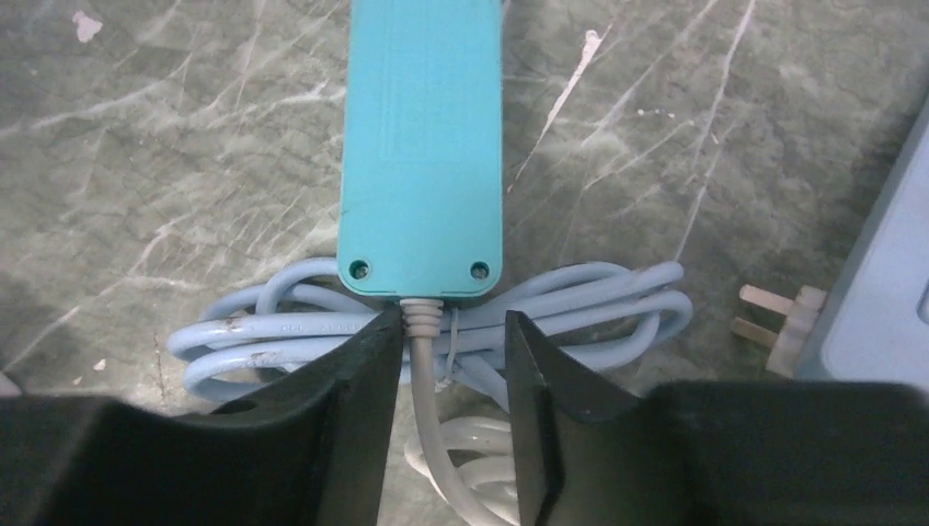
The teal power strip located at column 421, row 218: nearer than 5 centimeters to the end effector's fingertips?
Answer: Yes.
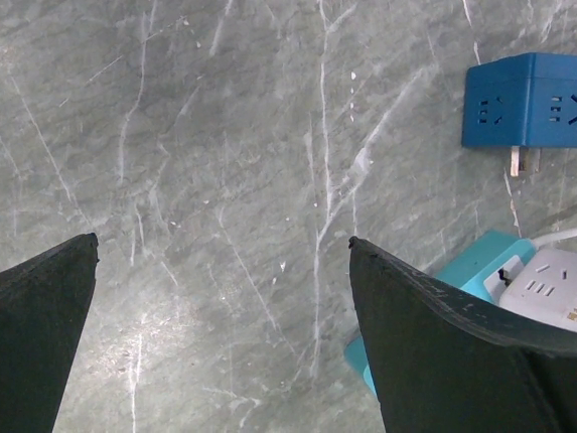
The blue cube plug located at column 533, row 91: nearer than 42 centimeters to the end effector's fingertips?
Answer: Yes.
